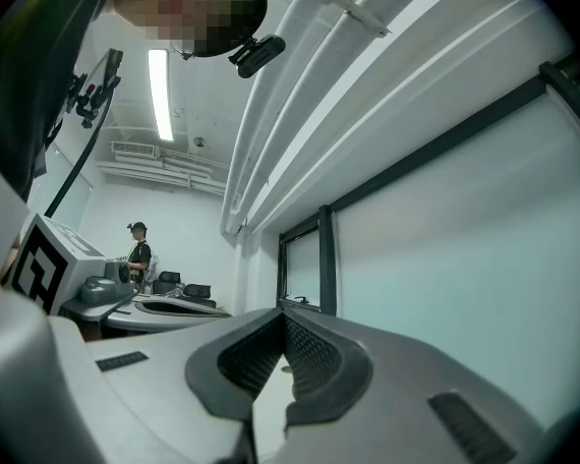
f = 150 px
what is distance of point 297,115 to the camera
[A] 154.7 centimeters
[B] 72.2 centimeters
[B] 72.2 centimeters
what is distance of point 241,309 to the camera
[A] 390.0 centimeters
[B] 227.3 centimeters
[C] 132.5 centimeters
[B] 227.3 centimeters
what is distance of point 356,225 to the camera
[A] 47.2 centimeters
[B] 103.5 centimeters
[B] 103.5 centimeters
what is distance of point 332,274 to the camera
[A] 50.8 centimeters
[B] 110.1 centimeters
[B] 110.1 centimeters
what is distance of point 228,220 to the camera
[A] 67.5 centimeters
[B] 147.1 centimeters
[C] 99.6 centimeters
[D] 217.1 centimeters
[D] 217.1 centimeters
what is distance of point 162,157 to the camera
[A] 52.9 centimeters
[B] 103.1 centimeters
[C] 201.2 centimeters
[C] 201.2 centimeters
